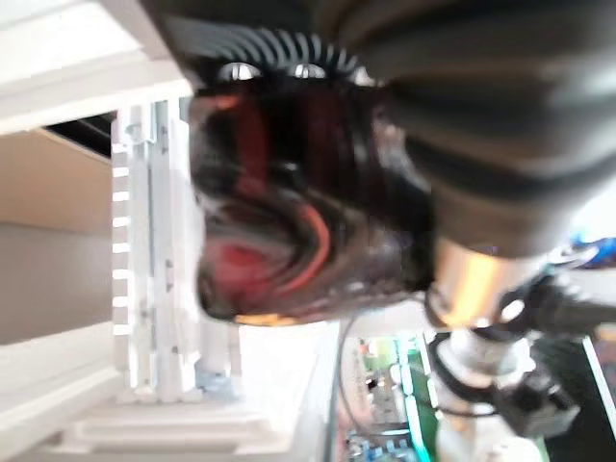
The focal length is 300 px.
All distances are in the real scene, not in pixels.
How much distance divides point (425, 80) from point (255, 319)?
9.8 centimetres

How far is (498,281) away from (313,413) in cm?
21.9

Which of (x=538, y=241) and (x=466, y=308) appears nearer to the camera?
(x=538, y=241)

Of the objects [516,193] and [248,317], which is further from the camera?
[248,317]

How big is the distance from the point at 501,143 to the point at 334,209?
58 mm

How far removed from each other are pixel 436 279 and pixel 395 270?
0.023m

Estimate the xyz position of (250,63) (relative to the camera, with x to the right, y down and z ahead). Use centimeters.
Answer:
(-2.2, -6.5, 10.7)

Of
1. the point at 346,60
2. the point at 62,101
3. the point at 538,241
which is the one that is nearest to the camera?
the point at 538,241

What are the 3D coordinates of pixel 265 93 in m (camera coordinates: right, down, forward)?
(-0.017, -0.056, 0.110)

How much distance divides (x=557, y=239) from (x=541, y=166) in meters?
0.032

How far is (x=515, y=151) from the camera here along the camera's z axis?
0.065 m

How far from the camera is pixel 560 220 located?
0.079 metres

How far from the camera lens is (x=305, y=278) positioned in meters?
0.116

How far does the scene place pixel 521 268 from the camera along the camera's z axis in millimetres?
93

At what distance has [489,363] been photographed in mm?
287

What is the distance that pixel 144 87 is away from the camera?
0.737ft

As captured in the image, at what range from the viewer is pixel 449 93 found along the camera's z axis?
0.206ft

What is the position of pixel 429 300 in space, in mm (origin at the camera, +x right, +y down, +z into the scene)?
(64, 29, 164)

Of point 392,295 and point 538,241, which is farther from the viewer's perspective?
point 392,295

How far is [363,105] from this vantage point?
111mm

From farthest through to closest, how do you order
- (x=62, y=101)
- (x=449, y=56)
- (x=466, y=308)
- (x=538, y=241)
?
1. (x=62, y=101)
2. (x=466, y=308)
3. (x=538, y=241)
4. (x=449, y=56)

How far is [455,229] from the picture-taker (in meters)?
0.090
